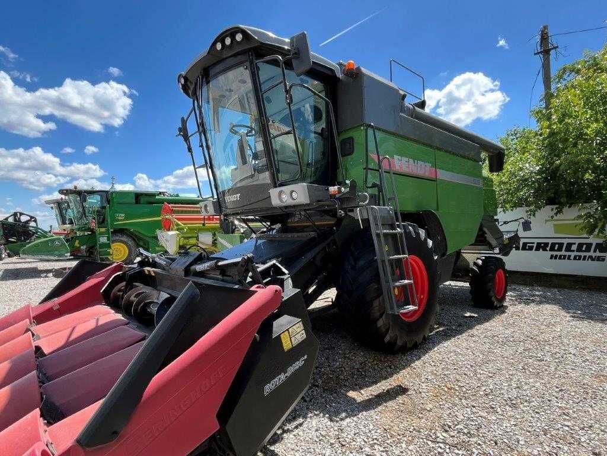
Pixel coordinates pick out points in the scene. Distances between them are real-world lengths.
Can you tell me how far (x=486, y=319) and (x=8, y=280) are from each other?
1236 cm

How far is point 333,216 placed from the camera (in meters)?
3.57

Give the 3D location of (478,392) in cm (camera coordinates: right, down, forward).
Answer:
(128, 120, 253)

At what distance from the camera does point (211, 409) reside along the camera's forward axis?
4.90 ft

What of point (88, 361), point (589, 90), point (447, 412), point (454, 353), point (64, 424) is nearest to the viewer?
point (64, 424)

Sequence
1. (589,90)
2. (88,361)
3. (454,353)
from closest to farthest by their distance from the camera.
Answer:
(88,361) → (454,353) → (589,90)

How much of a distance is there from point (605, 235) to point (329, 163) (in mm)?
6107

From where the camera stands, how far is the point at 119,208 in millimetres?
12930

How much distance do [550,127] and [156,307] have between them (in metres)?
8.41

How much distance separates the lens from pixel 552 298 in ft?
19.0

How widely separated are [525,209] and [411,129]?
5562 millimetres

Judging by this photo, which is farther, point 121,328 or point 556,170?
point 556,170

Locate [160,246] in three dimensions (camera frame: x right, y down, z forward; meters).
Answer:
(-5.47, 0.69, 13.25)

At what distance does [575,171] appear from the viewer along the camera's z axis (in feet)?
21.7

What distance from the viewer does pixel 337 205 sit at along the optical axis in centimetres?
316

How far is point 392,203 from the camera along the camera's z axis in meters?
3.80

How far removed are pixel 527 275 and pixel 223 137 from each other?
296 inches

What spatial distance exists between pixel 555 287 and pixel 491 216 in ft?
7.32

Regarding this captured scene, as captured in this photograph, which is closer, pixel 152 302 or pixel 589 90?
pixel 152 302

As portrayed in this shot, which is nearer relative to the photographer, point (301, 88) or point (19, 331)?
point (19, 331)

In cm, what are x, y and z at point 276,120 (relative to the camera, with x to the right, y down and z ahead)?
(-25, -100, 321)

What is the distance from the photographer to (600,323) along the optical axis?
4.30 meters

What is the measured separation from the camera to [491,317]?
4.66 metres
